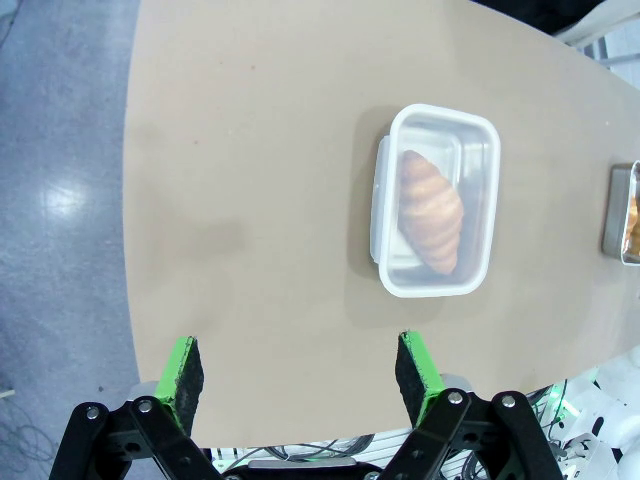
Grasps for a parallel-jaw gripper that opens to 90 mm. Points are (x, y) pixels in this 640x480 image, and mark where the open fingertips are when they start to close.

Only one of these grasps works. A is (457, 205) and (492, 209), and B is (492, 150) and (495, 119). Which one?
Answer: A

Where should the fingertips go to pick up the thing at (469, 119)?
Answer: [[442, 135], [447, 102]]

